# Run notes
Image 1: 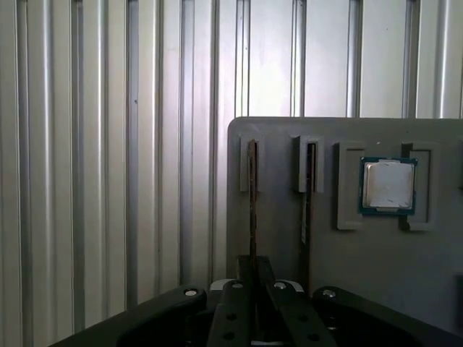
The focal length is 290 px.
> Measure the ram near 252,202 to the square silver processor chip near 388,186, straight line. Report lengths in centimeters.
9 centimeters
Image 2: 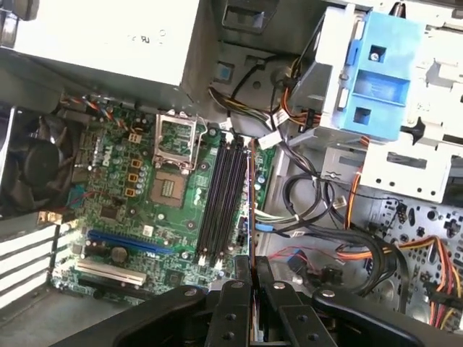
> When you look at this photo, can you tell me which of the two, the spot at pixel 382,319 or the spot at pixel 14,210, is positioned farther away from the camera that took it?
the spot at pixel 14,210
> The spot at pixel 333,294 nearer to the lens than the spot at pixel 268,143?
yes
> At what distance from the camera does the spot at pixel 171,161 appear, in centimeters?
35 centimeters
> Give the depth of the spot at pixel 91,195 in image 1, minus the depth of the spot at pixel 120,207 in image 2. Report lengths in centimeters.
-16 centimeters
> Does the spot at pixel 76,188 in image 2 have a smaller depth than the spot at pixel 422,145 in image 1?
no
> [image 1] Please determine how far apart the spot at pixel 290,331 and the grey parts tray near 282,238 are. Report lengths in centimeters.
12 centimeters
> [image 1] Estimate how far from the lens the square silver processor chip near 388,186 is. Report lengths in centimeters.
18 centimeters
